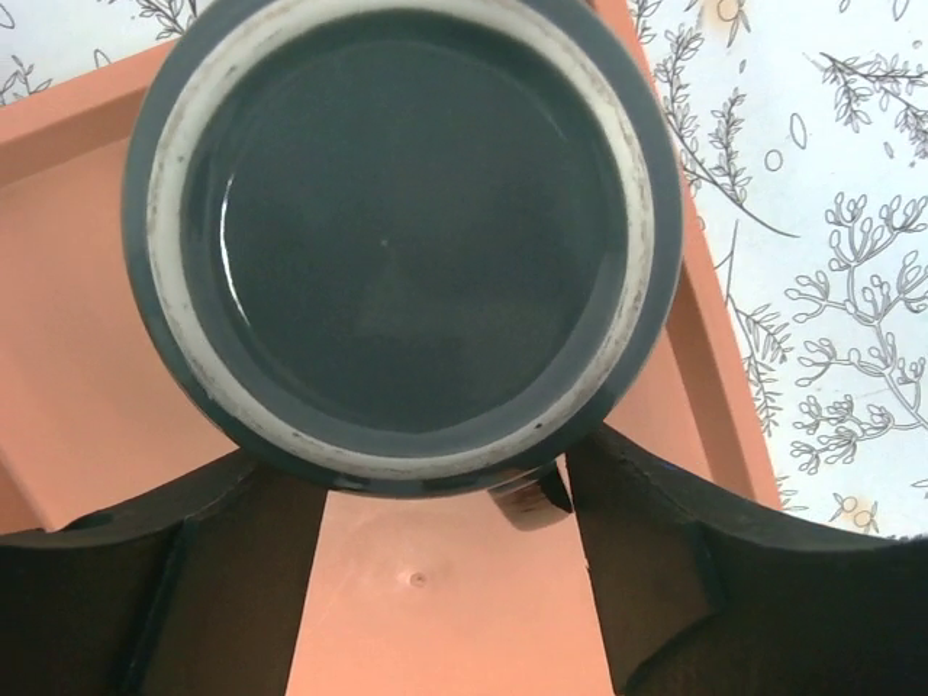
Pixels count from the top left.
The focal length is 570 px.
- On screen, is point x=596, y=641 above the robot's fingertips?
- no
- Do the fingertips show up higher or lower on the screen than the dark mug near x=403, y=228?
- lower
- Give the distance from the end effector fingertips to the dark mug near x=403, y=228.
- 3 in
